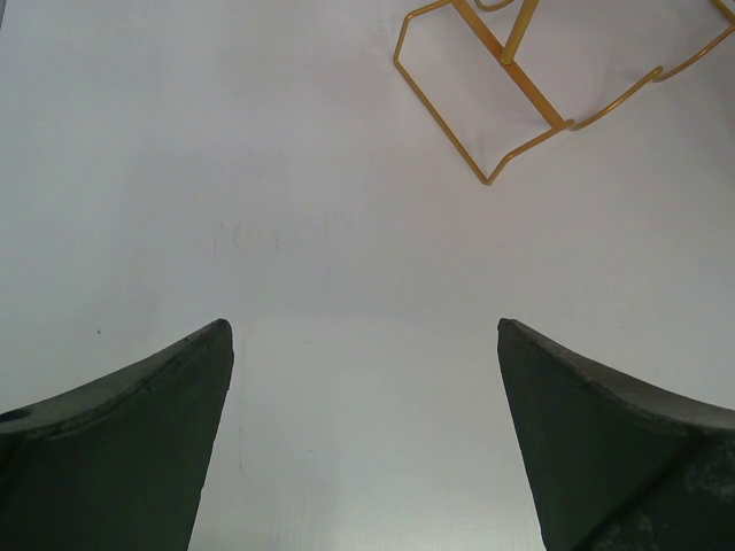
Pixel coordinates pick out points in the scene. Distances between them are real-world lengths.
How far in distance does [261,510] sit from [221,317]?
0.458ft

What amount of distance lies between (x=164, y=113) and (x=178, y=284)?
0.16 metres

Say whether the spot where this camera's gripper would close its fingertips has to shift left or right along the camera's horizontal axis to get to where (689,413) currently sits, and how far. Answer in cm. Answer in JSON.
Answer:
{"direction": "right", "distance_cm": 5.3}

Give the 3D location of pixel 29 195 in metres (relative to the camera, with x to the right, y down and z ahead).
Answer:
(-0.276, -0.065, 0.356)

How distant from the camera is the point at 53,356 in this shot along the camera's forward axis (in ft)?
1.06

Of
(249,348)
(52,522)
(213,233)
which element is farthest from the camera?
(213,233)

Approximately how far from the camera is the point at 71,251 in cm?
34.6

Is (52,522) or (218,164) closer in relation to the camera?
(52,522)

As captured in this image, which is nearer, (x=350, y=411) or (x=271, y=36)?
(x=350, y=411)

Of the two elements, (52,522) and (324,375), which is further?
(324,375)

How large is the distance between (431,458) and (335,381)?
8.8cm

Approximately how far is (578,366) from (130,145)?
1.290 ft

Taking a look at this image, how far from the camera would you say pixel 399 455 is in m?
0.32

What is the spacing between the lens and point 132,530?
0.284 ft

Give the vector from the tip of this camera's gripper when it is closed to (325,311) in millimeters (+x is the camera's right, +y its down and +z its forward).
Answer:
(-33, 9, 196)

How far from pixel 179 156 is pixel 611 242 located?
37.2 centimetres

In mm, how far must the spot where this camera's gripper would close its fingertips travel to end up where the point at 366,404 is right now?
195

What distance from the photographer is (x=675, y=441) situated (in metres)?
0.06

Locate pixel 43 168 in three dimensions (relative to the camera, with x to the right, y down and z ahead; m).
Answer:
(-0.270, -0.089, 0.363)

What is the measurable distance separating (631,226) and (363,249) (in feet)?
0.76

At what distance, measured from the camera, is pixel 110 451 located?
0.260 feet

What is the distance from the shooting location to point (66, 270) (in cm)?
34.2

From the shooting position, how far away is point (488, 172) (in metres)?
0.39

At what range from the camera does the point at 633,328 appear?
0.36 meters

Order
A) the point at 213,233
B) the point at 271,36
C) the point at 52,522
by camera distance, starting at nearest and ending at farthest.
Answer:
1. the point at 52,522
2. the point at 213,233
3. the point at 271,36

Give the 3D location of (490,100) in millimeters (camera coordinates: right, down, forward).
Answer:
(110, -162, 409)

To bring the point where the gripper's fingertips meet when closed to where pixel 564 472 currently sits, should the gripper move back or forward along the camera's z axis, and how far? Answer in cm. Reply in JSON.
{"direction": "back", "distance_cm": 4.9}
